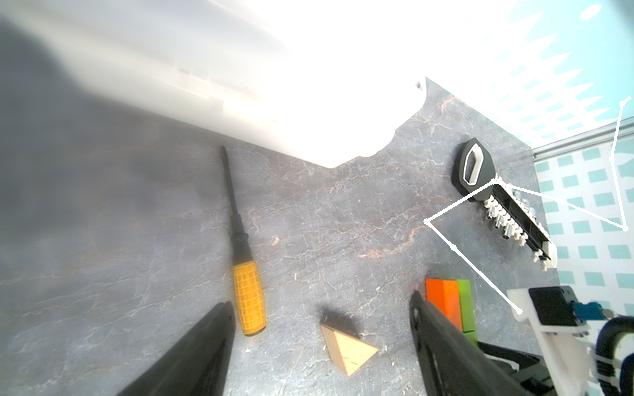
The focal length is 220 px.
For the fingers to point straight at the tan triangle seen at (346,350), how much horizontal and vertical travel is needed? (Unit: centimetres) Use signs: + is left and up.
-2.4, -12.8
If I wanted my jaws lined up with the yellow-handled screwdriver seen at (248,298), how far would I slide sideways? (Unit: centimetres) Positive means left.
5.9
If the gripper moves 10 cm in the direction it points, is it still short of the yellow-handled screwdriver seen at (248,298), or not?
no
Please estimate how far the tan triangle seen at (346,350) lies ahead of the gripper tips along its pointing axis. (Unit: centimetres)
6.0
